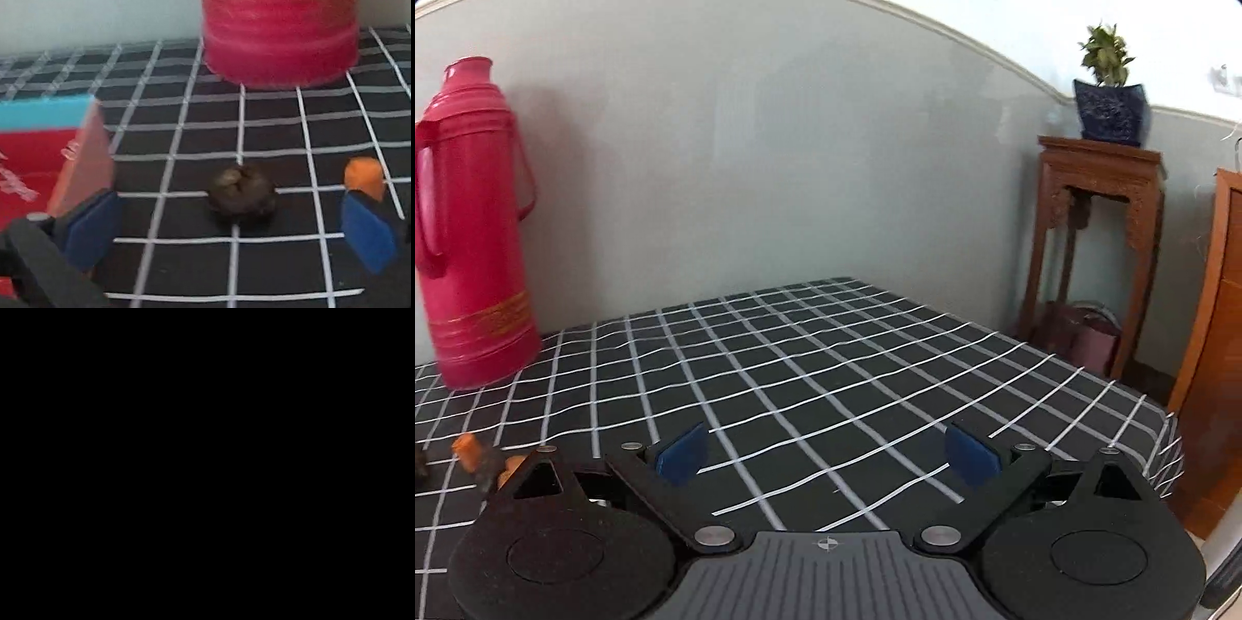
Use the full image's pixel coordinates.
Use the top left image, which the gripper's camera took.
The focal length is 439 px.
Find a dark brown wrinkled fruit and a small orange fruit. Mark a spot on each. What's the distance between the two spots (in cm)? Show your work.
Dark brown wrinkled fruit: pixel (242, 195), depth ≈ 22.6 cm
Small orange fruit: pixel (363, 175), depth ≈ 22.6 cm
Offset across the image ≈ 6.6 cm
Depth offset = 22.6 - 22.6 = 0.0 cm
Total distance = sqrt(offset across the image^2 + depth offset^2) = sqrt(6.6^2 + 0.0^2) = 6.6 cm
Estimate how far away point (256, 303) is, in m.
0.184
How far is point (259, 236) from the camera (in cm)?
22.3
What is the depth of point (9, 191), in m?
0.259
